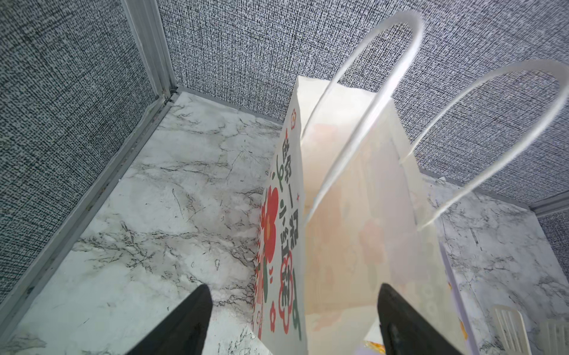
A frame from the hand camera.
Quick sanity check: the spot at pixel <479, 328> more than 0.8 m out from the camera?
no
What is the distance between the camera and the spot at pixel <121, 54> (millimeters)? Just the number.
382
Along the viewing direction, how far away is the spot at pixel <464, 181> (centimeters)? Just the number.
62.6
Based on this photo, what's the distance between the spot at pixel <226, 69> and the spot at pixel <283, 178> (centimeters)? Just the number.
40.0
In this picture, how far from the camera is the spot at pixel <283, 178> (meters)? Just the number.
0.199
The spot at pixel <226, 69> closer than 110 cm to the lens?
yes
